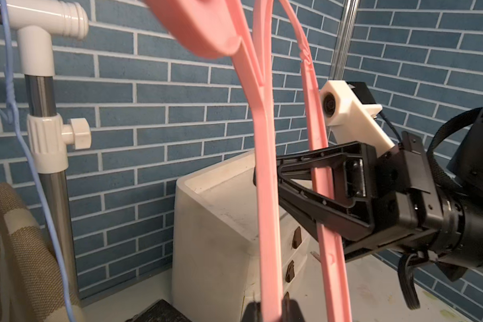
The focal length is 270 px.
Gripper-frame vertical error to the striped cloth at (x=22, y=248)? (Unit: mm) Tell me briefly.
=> Move the gripper 117 millimetres down.
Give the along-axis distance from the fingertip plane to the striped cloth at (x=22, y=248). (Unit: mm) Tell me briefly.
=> The striped cloth at (x=22, y=248) is 142 millimetres ahead.
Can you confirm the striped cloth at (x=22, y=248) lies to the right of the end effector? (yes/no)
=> No
